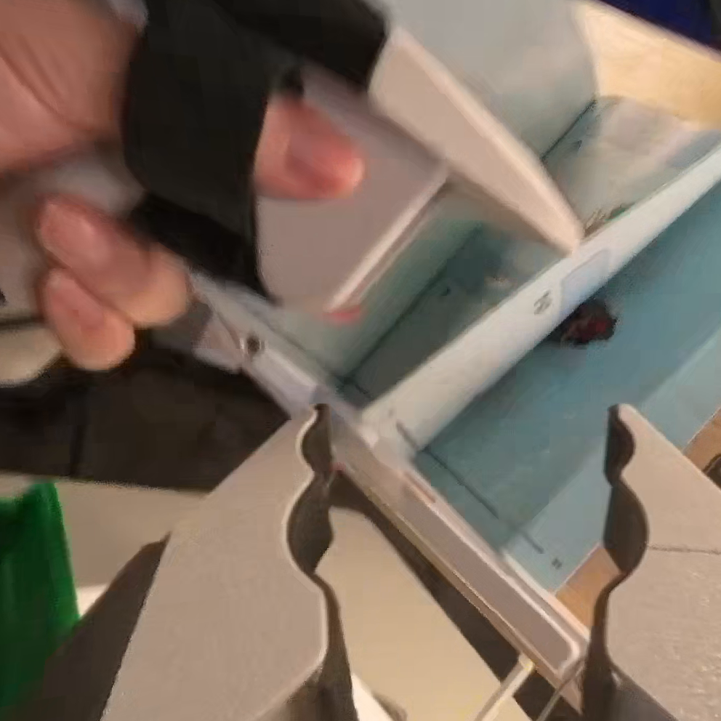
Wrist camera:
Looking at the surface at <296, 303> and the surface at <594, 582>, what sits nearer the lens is the surface at <296, 303>.
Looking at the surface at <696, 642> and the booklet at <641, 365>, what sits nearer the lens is the surface at <696, 642>.
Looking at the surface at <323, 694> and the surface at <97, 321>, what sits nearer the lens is the surface at <323, 694>.
